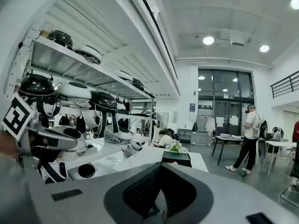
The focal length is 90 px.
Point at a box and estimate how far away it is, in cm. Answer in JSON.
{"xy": [176, 159], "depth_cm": 71.5}
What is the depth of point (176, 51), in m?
4.330
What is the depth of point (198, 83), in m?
4.952
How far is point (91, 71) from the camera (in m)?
0.726
